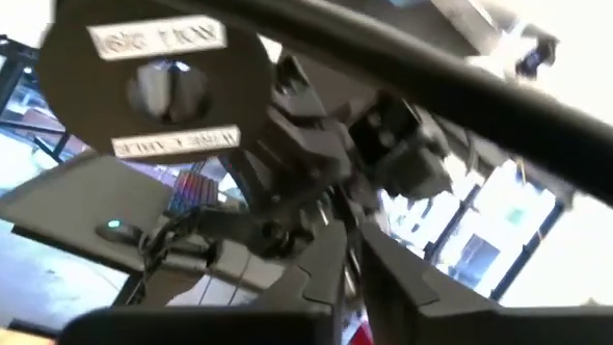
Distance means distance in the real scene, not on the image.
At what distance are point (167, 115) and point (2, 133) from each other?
3604mm

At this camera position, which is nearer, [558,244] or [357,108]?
[357,108]

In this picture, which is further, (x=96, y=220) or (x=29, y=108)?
(x=29, y=108)

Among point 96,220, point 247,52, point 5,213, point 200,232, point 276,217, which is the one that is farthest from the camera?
point 96,220

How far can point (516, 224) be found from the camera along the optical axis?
4536mm

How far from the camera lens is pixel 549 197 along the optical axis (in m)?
4.488

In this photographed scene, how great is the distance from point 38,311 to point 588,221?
5818mm

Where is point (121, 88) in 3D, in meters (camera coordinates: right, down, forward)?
(-0.059, -0.027, 0.110)

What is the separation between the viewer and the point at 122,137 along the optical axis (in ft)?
0.392

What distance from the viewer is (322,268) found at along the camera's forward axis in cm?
7.2

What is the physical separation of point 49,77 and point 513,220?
5377mm

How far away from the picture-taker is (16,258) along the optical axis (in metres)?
1.847

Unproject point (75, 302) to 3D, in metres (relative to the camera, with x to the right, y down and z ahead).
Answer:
(-1.210, 0.685, 1.789)

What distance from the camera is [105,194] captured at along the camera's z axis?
3.437 ft

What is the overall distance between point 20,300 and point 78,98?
2094mm

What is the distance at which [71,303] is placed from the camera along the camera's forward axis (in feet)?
5.829

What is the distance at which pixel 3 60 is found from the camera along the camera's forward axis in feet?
8.179

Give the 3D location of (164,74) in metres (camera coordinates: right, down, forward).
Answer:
(-0.046, -0.032, 0.111)

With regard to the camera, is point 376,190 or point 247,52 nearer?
point 247,52

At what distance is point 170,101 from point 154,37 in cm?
2.2

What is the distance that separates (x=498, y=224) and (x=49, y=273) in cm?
484.8

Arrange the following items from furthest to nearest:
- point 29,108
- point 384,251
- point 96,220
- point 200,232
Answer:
point 29,108 > point 96,220 > point 200,232 > point 384,251

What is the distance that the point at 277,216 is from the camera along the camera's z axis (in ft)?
0.575
